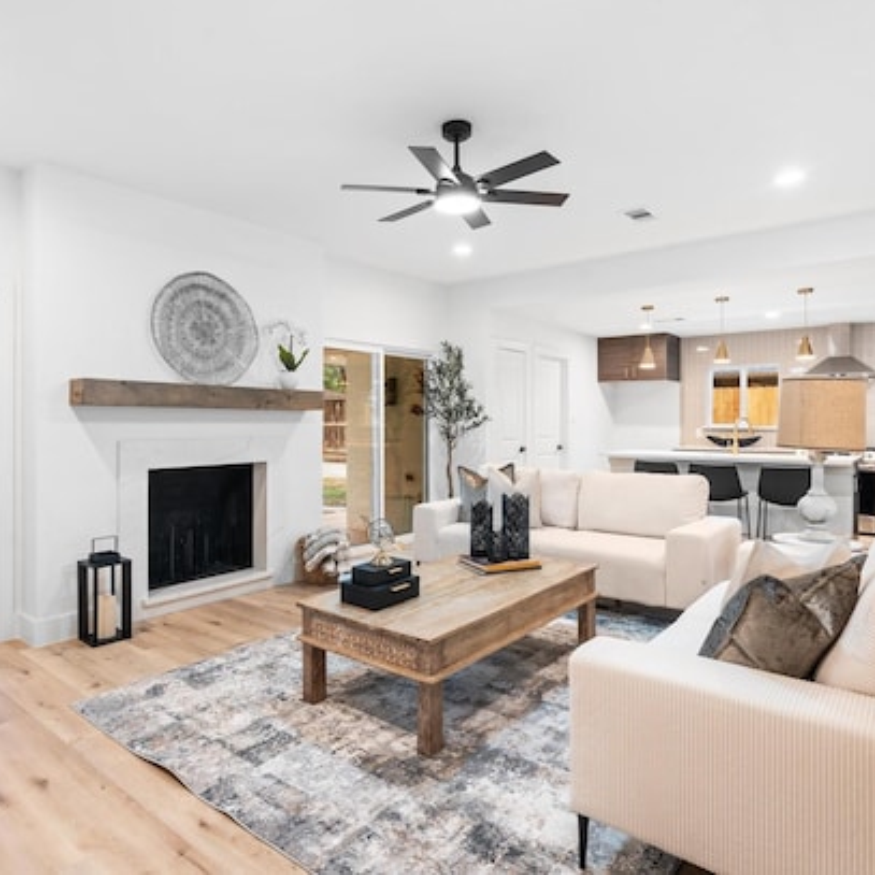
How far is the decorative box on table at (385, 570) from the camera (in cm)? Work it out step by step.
Edge pixels: (351, 576), (412, 567)
Physical size ≈ 26.3 cm
Size in the image = √((412 - 351)² + (576 - 567)²) = 62 px
Focal length ≈ 670 px
Distance = focal length · physical size / size in the image = 670 · 26.3 / 62 = 284.2 cm
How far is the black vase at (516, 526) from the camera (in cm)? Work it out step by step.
Edge pixels: (515, 492), (516, 560)
Physical size ≈ 36.1 cm
Size in the image = √((516 - 515)² + (560 - 492)²) = 68 px
Distance = focal length · physical size / size in the image = 670 · 36.1 / 68 = 355.7 cm
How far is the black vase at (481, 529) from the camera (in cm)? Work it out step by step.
Edge pixels: (481, 499), (481, 559)
Physical size ≈ 31.6 cm
Size in the image = 559 - 499 = 60 px
Distance = focal length · physical size / size in the image = 670 · 31.6 / 60 = 352.9 cm
